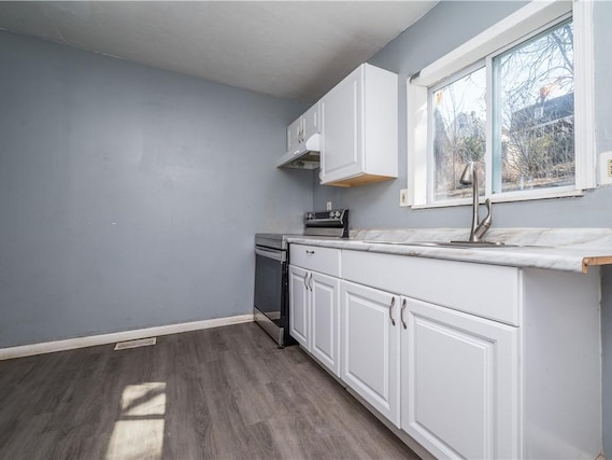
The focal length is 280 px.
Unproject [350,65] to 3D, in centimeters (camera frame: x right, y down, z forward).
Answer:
(39, -142, 245)

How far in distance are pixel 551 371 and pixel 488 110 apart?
1.28 meters

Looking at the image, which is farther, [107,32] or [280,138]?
[280,138]

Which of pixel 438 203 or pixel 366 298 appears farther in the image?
pixel 438 203

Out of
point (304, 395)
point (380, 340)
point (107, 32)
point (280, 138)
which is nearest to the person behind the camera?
point (380, 340)

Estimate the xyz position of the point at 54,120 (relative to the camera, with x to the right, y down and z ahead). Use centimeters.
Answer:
(-195, -85, 227)

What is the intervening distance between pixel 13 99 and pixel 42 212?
846 mm

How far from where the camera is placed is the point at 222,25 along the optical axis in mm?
2009

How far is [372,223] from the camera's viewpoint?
225cm

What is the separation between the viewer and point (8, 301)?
2.16 m

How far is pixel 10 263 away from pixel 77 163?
0.87m

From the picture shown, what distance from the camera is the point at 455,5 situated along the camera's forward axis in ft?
5.19

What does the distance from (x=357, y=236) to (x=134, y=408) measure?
5.93ft

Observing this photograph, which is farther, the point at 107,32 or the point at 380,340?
the point at 107,32

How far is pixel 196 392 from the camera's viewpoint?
167 cm

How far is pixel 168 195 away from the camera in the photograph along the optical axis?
2.62m

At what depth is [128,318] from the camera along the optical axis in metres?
2.48

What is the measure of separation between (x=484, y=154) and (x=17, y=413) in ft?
9.35

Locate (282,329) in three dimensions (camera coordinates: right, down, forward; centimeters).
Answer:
(-18, 78, 225)

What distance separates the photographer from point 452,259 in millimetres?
951

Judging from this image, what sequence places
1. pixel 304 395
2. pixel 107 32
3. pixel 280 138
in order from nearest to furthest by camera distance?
pixel 304 395, pixel 107 32, pixel 280 138

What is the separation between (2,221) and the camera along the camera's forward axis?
2141 millimetres

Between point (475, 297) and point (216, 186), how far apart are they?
2455mm
